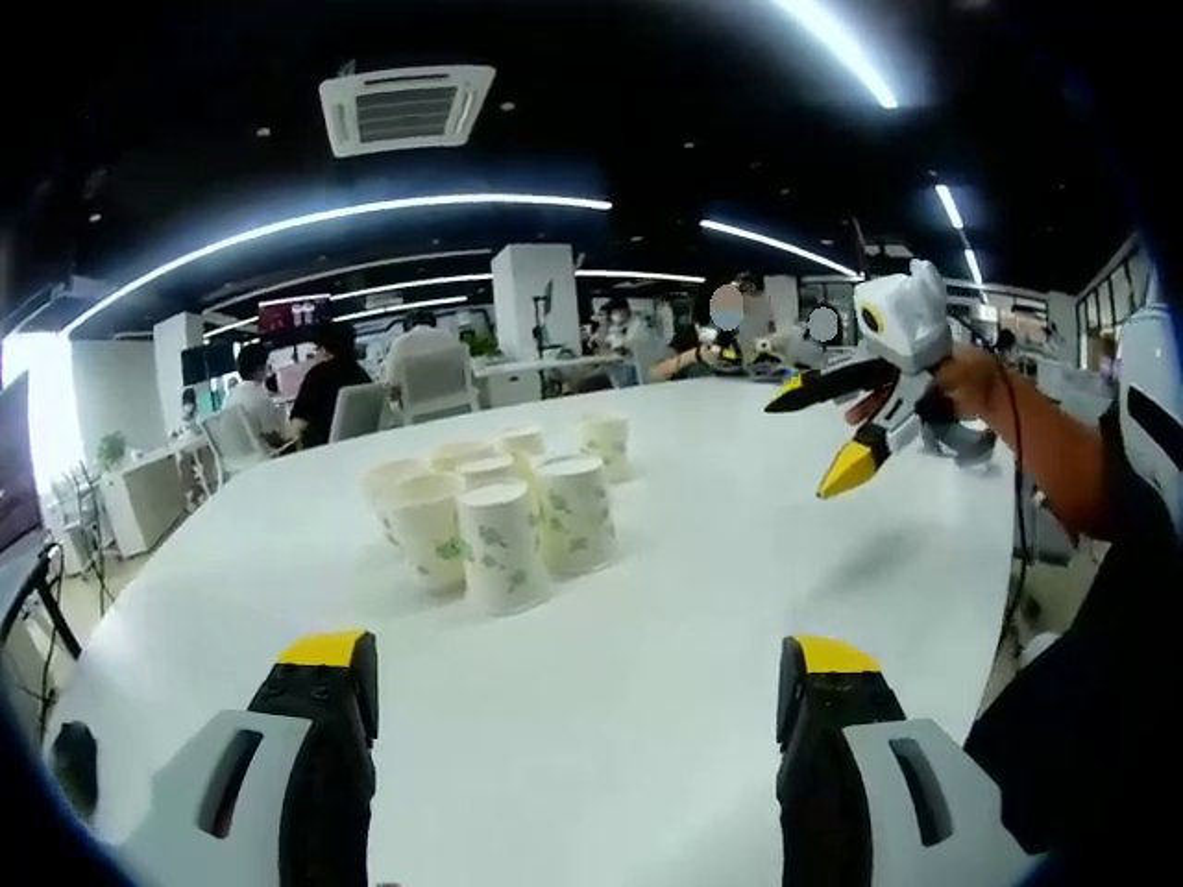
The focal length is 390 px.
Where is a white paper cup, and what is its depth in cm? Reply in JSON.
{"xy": [507, 581], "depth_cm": 26.4}
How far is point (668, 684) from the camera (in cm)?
19.2
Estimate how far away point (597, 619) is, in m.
0.254
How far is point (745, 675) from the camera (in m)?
0.188
